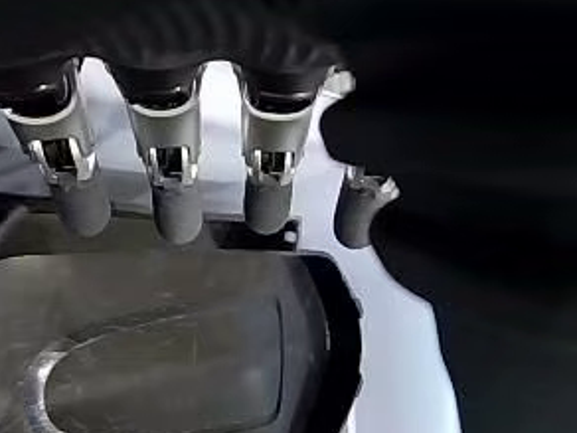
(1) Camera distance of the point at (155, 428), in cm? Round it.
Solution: 27 cm.
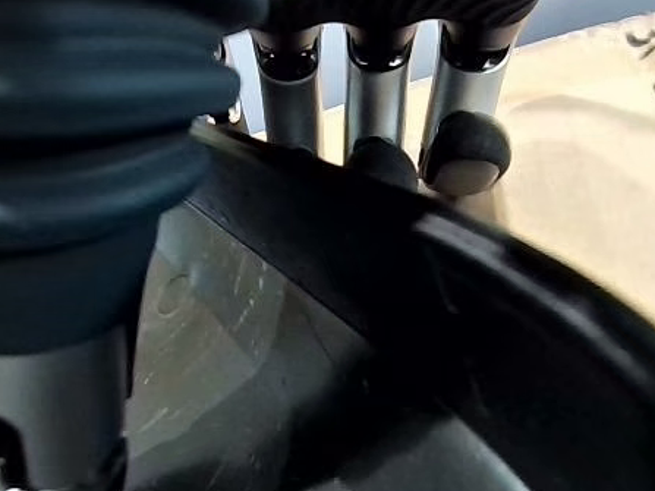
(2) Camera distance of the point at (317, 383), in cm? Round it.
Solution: 11 cm.
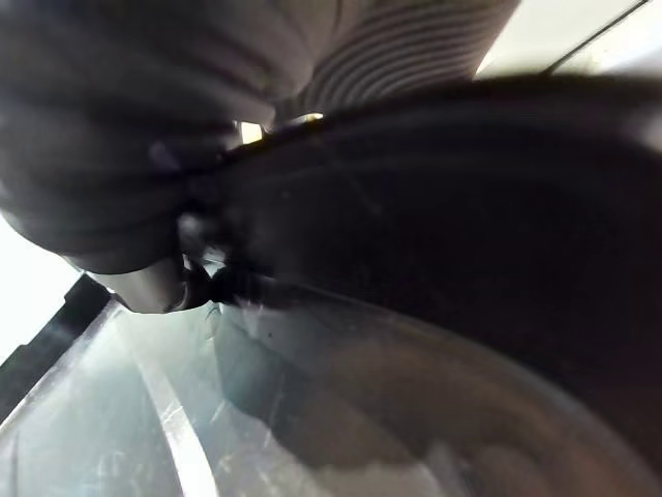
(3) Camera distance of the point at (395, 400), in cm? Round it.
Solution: 10 cm.
